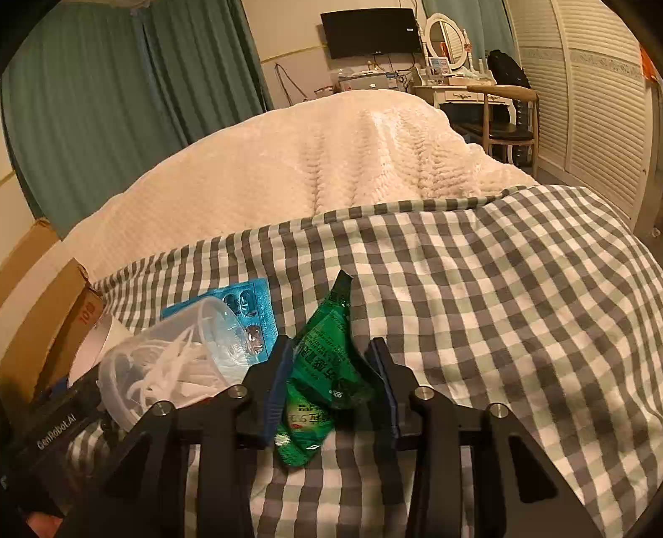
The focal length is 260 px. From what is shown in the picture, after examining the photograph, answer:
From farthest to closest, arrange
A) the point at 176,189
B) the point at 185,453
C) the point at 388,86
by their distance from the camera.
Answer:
the point at 388,86, the point at 176,189, the point at 185,453

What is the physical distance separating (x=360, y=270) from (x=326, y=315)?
0.047m

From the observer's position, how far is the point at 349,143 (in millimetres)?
288

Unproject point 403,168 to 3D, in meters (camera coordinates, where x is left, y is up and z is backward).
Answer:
(-0.076, 0.106, -0.252)

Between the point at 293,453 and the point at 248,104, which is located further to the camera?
the point at 248,104

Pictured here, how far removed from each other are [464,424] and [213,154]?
0.419m

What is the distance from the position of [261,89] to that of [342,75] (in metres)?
0.649

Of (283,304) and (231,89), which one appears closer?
(283,304)

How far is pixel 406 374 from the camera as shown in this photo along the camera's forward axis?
0.281 feet

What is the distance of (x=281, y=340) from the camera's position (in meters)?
0.108

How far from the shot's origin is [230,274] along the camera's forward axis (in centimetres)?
19.5

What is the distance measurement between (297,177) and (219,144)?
0.192 metres

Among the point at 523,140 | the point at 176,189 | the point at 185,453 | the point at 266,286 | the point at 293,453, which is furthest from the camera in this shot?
the point at 523,140

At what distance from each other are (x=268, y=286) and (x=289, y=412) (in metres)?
0.093

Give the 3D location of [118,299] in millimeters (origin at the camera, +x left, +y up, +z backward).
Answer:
(241, -33, -217)

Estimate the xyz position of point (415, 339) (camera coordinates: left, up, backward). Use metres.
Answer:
(-0.043, -0.036, -0.123)

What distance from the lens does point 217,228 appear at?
24.1 centimetres

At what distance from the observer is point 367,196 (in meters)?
0.222

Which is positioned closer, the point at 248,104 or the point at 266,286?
the point at 266,286

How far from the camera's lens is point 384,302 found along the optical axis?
0.455 feet

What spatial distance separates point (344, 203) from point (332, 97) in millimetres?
342

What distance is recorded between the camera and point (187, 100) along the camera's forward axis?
1612mm

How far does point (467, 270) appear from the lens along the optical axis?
0.145 m
